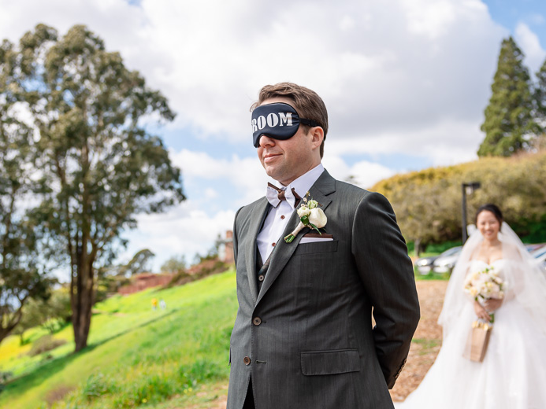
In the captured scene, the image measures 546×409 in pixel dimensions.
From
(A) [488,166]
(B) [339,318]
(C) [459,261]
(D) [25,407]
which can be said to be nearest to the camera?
(B) [339,318]

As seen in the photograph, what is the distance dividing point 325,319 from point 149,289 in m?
54.5

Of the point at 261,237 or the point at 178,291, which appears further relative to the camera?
the point at 178,291

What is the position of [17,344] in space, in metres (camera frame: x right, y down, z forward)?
(-21.70, 11.97, 45.97)

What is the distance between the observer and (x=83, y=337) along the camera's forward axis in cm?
2567

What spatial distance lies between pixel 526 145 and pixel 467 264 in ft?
156

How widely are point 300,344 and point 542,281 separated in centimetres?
400

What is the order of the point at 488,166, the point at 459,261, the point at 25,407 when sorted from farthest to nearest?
the point at 488,166
the point at 25,407
the point at 459,261

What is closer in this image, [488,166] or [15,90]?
[15,90]

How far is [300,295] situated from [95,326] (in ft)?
149

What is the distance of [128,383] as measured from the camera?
26.2 feet

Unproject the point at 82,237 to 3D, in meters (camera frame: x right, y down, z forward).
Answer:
(-8.45, 1.49, 24.07)

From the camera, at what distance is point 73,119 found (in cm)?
2174

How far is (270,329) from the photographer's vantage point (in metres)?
2.11

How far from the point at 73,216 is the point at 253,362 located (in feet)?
72.4

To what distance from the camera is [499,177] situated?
118 ft

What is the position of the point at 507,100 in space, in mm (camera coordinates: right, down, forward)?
(21206, -9440, 49372)

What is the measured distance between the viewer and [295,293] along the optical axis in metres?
2.08

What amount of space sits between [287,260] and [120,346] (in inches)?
834

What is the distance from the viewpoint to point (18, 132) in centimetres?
2283

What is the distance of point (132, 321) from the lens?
38.9m

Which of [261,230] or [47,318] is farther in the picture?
[47,318]

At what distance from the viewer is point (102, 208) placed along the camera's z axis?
22679mm
